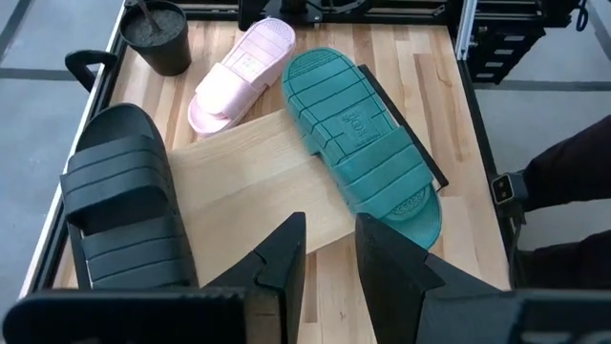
(1) Estimate, in the real 3D scene, the distance from the dark pot at <158, 33> to the spot at pixel <284, 15>.
Solution: approx. 277 mm
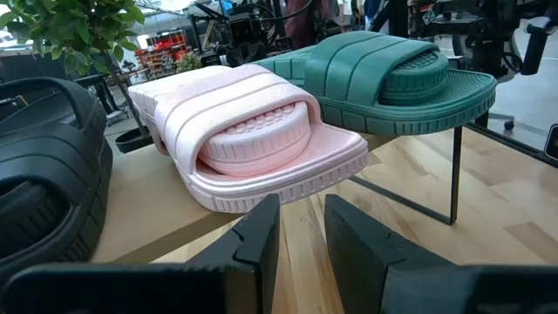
(2) Estimate, in the real 3D scene, the distance from the spot at pixel <93, 189> to the pink slide at <261, 143>.
Solution: approx. 124 mm
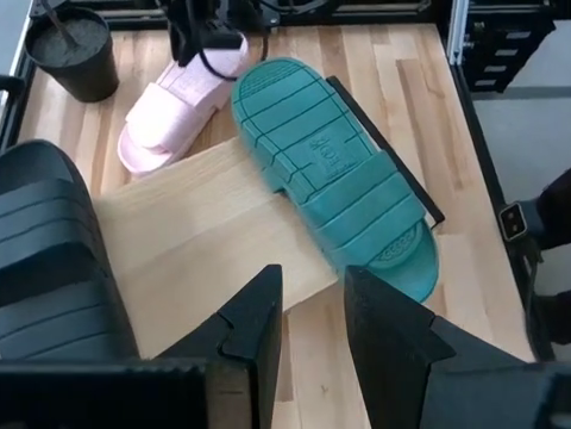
(3) Estimate, in the real 3D scene, the distance from the spot at pixel <483, 209> to the spot at pixel <342, 265>.
Solution: approx. 340 mm
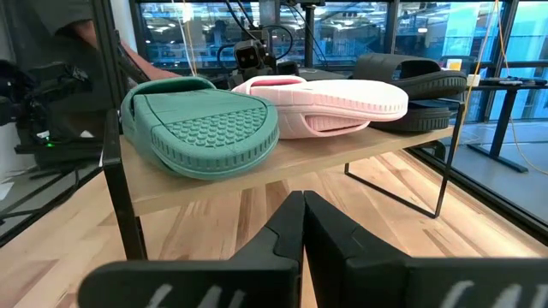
(4) Estimate, in the real 3D scene, the distance from the shelf at <256, 174> to the spot at pixel <461, 245>.
Solution: approx. 319 mm
